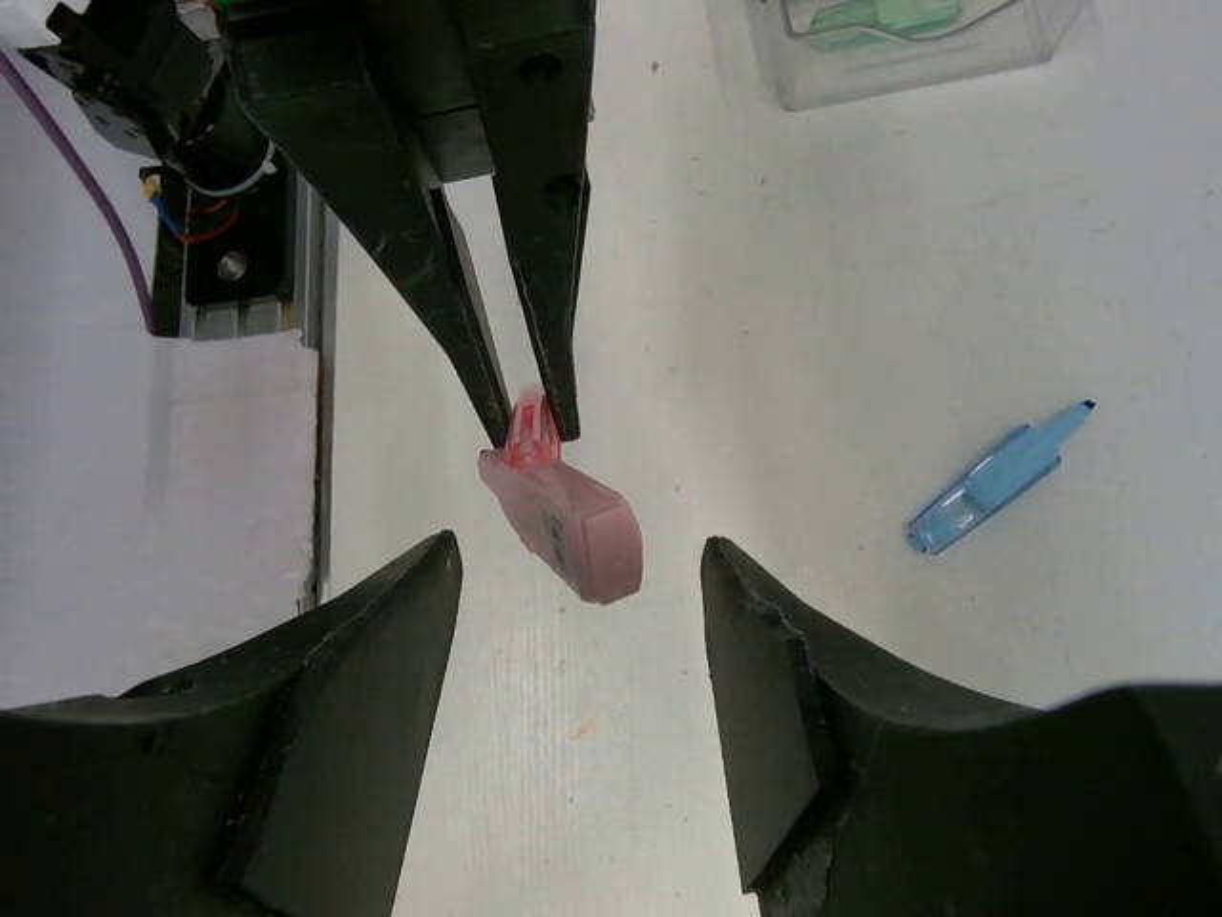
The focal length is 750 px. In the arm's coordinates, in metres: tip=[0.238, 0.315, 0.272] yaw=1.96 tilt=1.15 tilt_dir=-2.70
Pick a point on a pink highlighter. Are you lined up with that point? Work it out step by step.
Pink highlighter: pixel (566, 516)
Spot straight below the gripper: (579, 552)
Offset right in the picture ≈ 0.000 m
Offset up in the picture ≈ 0.005 m
Picture right, in the arm's axes = (cos(yaw), sin(yaw)) = (cos(1.96), sin(1.96)) = (-0.379, 0.925)
Picture up, in the arm's axes = (-sin(yaw), cos(yaw)) = (-0.925, -0.379)
Move = offset right * picture right + offset up * picture up = 0.000 * (-0.379, 0.925) + 0.005 * (-0.925, -0.379) = (-0.005, -0.002) m
Goal = tip + move = (0.238, 0.315) + (-0.005, -0.002) = (0.233, 0.313) m
Length of the move = sqrt((-0.005)^2 + (-0.002)^2) = 0.005 m
Lined up (within 0.02 m)? 0.005 < 0.02, so yes
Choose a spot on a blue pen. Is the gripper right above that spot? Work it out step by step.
Blue pen: pixel (1024, 457)
Spot straight below the gripper: (579, 552)
Offset right in the picture ≈ 0.184 m
Offset up in the picture ≈ 0.080 m
Picture right, in the arm's axes = (cos(yaw), sin(yaw)) = (cos(1.96), sin(1.96)) = (-0.379, 0.925)
Picture up, in the arm's axes = (-sin(yaw), cos(yaw)) = (-0.925, -0.379)
Move = offset right * picture right + offset up * picture up = 0.184 * (-0.379, 0.925) + 0.080 * (-0.925, -0.379) = (-0.144, 0.140) m
Goal = tip + move = (0.238, 0.315) + (-0.144, 0.140) = (0.094, 0.455) m
Length of the move = sqrt((-0.144)^2 + 0.140^2) = 0.201 m
Lined up (within 0.02 m)? 0.201 >= 0.02, so no
